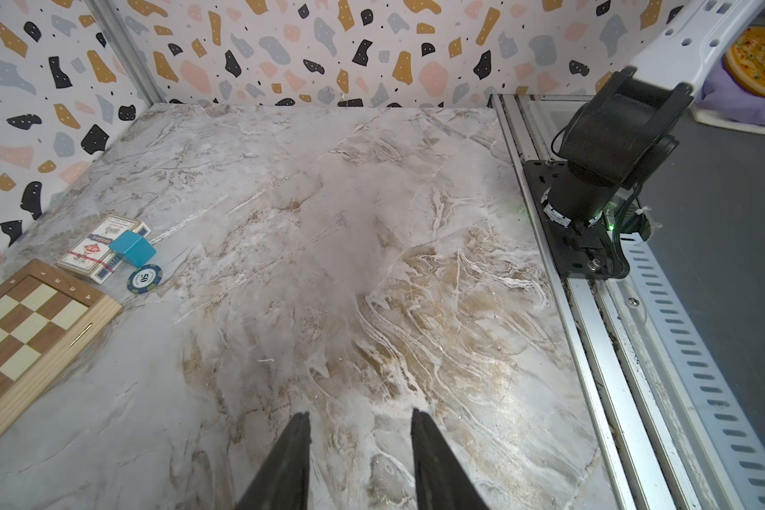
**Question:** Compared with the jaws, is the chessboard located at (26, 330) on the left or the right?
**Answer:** Left

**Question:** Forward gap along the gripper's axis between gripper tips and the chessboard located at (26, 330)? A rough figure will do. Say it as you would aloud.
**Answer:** Seventeen centimetres

